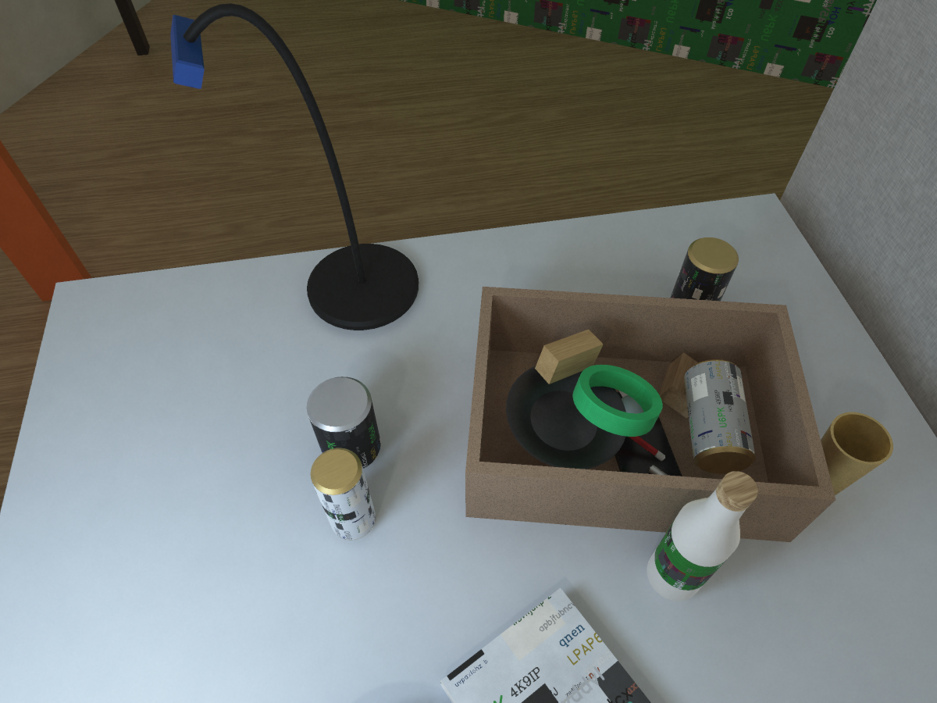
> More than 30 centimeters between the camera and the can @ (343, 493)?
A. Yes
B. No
A
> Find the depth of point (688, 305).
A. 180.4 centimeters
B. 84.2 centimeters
B
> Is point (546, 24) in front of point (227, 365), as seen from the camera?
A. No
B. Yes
A
